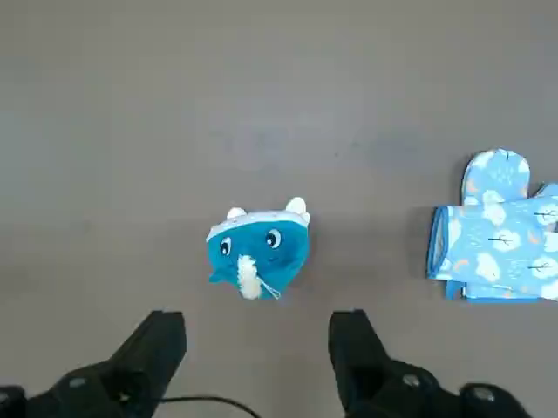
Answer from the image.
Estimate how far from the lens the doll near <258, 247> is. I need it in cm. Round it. Roughly 41cm.
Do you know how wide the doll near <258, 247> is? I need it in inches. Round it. About 5in.
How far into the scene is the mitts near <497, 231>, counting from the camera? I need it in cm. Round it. Depth: 55cm.
